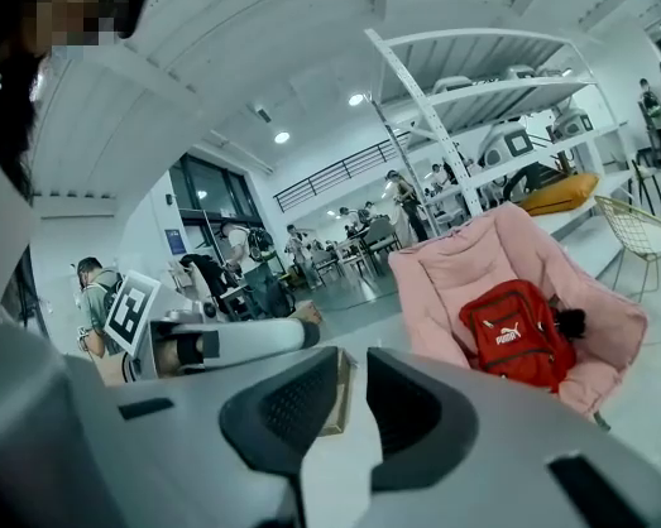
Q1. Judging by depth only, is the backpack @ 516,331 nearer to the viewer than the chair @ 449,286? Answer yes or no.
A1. yes

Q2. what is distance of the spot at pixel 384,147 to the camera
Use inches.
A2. Seen from the camera, the spot at pixel 384,147 lies at a depth of 217.8 in.

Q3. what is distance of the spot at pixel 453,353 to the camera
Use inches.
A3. Relative to the camera, the spot at pixel 453,353 sits at a depth of 19.5 in.

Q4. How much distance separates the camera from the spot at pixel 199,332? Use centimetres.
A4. In this image, the depth of the spot at pixel 199,332 is roughly 12.0 cm.

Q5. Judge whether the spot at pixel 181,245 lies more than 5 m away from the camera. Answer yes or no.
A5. no

